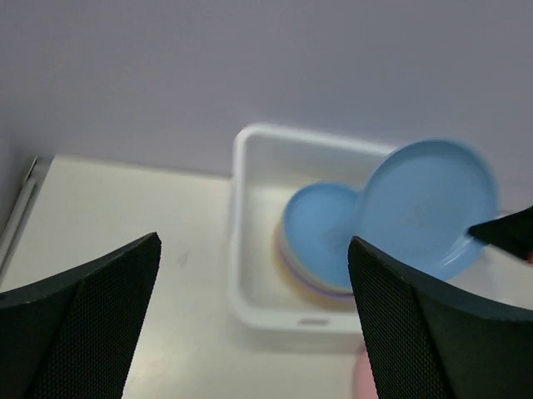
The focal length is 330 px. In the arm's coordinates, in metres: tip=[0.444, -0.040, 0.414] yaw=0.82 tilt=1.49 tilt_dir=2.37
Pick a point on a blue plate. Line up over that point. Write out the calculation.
Blue plate: at (431, 190)
Going straight down, the gripper lands at: (196, 364)
Gap right in the picture ≈ 0.271 m
Gap up in the picture ≈ 0.191 m
Picture right, in the arm's axes = (cos(yaw), sin(yaw)) = (cos(0.82), sin(0.82)) = (0.682, 0.731)
Picture up, in the arm's axes = (-sin(yaw), cos(yaw)) = (-0.731, 0.682)
Move = gap right * picture right + gap up * picture up = 0.271 * (0.682, 0.731) + 0.191 * (-0.731, 0.682) = (0.045, 0.328) m
Goal = tip + move = (0.444, -0.040) + (0.045, 0.328) = (0.489, 0.288) m
Length of the move = sqrt(0.045^2 + 0.328^2) = 0.331 m
Already lined up (within 0.02 m)? 0.331 >= 0.02, so no
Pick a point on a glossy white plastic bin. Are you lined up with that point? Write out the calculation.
Glossy white plastic bin: at (278, 160)
Going straight down, the gripper lands at: (196, 364)
Gap right in the picture ≈ 0.097 m
Gap up in the picture ≈ 0.323 m
Picture right, in the arm's axes = (cos(yaw), sin(yaw)) = (cos(0.82), sin(0.82)) = (0.682, 0.731)
Picture up, in the arm's axes = (-sin(yaw), cos(yaw)) = (-0.731, 0.682)
Move = gap right * picture right + gap up * picture up = 0.097 * (0.682, 0.731) + 0.323 * (-0.731, 0.682) = (-0.170, 0.291) m
Goal = tip + move = (0.444, -0.040) + (-0.170, 0.291) = (0.274, 0.251) m
Length of the move = sqrt((-0.170)^2 + 0.291^2) = 0.337 m
Lined up (within 0.02 m)? 0.337 >= 0.02, so no
